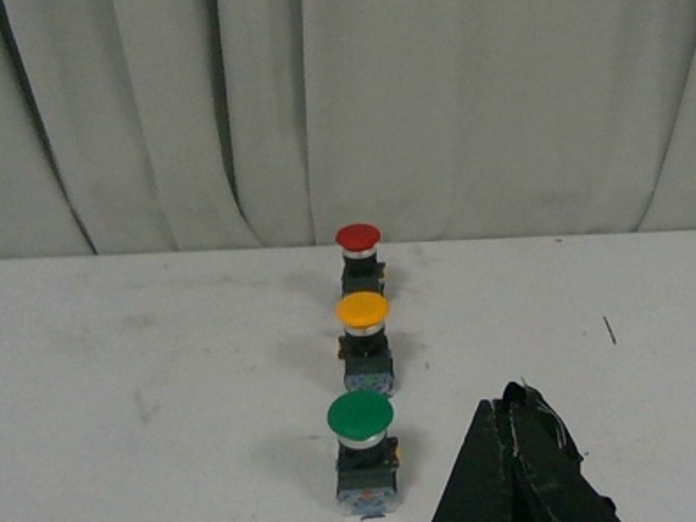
(1) Distance from camera to the green-capped button seen at (362,452): does it exceed 200 millimetres?
Solution: Yes.
(2) Distance of the surface at (205,281) from the lens? (Unit: millimeters) Number only.
Solution: 693
(3) Camera-wise, the surface at (184,197) or the surface at (454,519), which is closer?
Solution: surface at (454,519)
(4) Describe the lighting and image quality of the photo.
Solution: The lighting is soft and fairly even with faint shadows, and the image is slightly soft and low in resolution.
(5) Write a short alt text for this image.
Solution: Row of colored push buttons on a white table
(6) Is the surface at (646,417) further away from the camera than the surface at (547,163)?
Solution: No.
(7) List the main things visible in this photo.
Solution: Three push buttons, white table, pale curtain, black gripper
